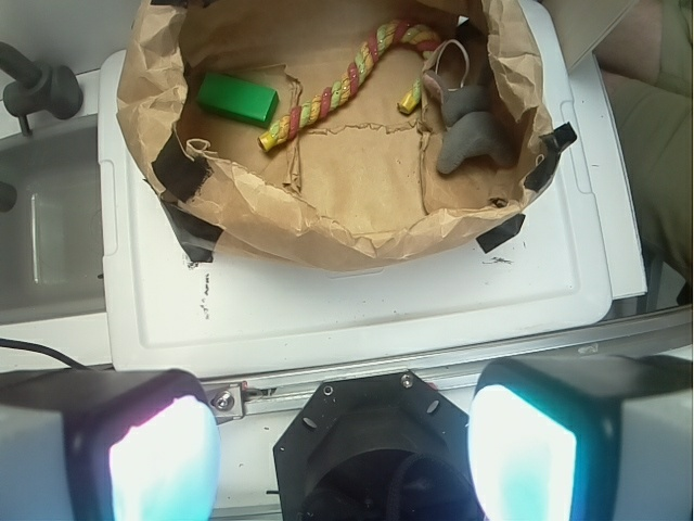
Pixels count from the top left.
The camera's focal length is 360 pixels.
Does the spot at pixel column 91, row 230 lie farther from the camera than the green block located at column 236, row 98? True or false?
true
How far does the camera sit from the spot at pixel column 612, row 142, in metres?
~0.292 m
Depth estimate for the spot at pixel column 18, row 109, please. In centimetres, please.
~29.3 cm
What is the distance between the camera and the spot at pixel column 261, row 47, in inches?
~11.7 in
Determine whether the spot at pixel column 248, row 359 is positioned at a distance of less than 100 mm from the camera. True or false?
false
